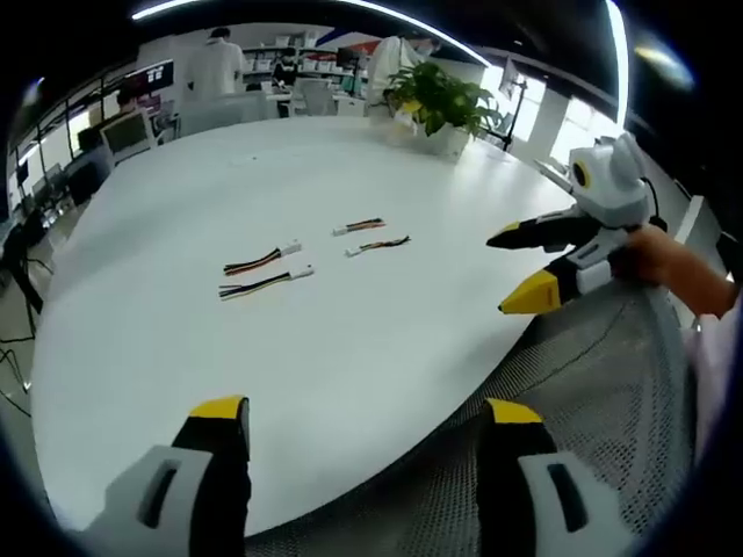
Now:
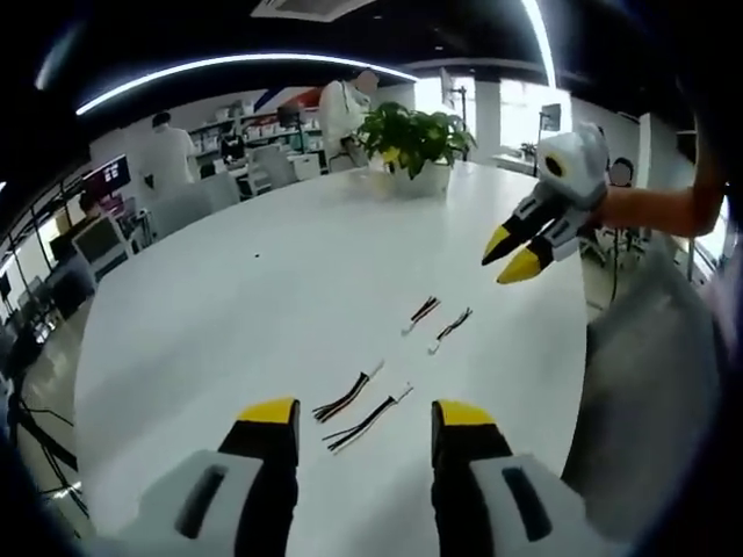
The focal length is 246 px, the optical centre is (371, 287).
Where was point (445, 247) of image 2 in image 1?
[422, 192]
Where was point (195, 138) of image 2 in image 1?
[249, 57]
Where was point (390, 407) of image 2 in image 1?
[284, 281]
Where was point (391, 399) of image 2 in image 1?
[287, 274]
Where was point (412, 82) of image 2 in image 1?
[483, 66]
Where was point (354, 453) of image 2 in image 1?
[234, 304]
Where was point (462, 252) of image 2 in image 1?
[437, 200]
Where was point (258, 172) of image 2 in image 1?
[301, 101]
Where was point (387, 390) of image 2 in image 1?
[289, 267]
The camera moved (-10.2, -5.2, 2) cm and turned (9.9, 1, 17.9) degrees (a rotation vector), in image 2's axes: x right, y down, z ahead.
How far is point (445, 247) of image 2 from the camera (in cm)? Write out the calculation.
Match in image 1: (422, 192)
Lens distortion: too large to triangulate
Estimated depth ~ 46.2 cm
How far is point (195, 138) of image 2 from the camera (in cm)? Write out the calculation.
Match in image 1: (249, 57)
Lens distortion: too large to triangulate
Estimated depth ~ 366.7 cm
